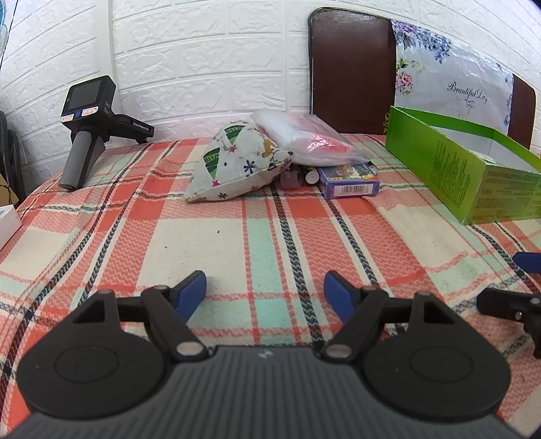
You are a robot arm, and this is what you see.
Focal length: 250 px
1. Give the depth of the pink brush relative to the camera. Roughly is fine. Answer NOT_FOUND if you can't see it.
NOT_FOUND
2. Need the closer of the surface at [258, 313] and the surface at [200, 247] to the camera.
The surface at [258, 313]
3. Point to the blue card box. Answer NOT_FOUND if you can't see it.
[348, 182]
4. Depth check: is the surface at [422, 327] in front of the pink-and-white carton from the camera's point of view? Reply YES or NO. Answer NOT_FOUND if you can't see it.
NOT_FOUND
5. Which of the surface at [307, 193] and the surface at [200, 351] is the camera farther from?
The surface at [307, 193]
